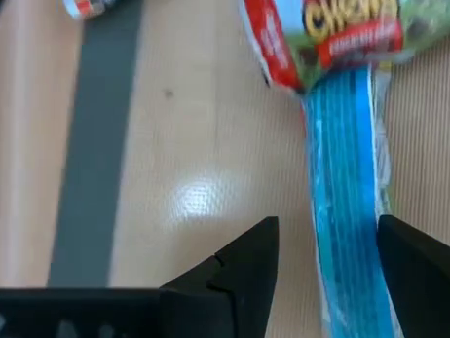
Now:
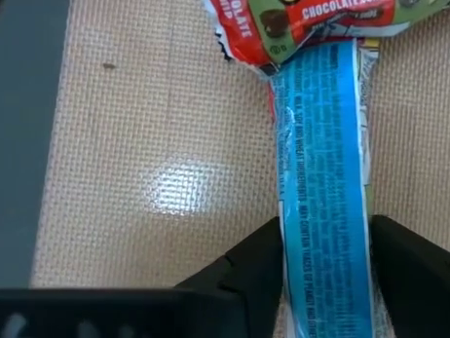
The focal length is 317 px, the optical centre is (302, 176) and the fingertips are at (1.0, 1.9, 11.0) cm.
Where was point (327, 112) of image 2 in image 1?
[347, 127]
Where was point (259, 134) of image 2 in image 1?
[292, 146]
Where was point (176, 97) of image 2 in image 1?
[223, 117]
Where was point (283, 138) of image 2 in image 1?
[313, 149]
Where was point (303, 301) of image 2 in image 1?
[334, 288]
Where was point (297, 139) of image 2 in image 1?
[324, 150]
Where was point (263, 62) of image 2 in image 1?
[296, 88]
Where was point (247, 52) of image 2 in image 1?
[284, 80]
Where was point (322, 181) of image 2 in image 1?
[345, 184]
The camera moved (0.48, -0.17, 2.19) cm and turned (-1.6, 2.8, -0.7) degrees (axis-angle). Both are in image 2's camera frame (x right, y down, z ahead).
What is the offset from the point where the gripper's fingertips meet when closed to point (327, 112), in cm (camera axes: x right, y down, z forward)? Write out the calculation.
In image 1: (347, 127)
Lens distortion: small
Without the rotation = (347, 127) rotated by (1.6, -2.8, 0.7) degrees = (332, 119)
Disparity in y = 119 - 112 = 7 px, too small to triangulate
Depth ≈ 9.3 cm
Right of the camera = (x - centre x) × depth / focal length = (327 - 302) × 9.3 / 317 = 0.7 cm
Down from the camera = (y - centre y) × depth / focal length = (112 - 176) × 9.3 / 317 = -1.9 cm
From the fingertips = (right, down, depth) - fingertips = (0.7, -1.9, 9.3) - (1.0, 1.9, 11.0) = (-0.3, -3.8, -1.7) cm
Between the fingers? no
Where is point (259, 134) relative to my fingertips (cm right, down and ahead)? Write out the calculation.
In image 1: (292, 146)
Lens distortion: small
Without the rotation = (292, 146) rotated by (1.6, -2.8, 0.7) degrees = (277, 137)
Disparity in x = 277 - 259 = 18 px
Pixels from centre = 277 - 302 = -25 px
Depth = (focal length × move right - pixels from centre × move ahead) / disparity = (317 × 0.48 - (-25) × 2.19) / 18 = (152.16 - (-54.75)) / 18 = 206.91 / 18 = 11.5 cm
Right of the camera = (x - centre x) × depth / focal length = (259 - 302) × 11.5 / 317 = -1.6 cm
Down from the camera = (y - centre y) × depth / focal length = (134 - 176) × 11.5 / 317 = -1.5 cm
From the fingertips = (right, down, depth) - fingertips = (-1.6, -1.5, 11.5) - (1.0, 1.9, 11.0) = (-2.6, -3.4, 0.5) cm
Between the fingers? no
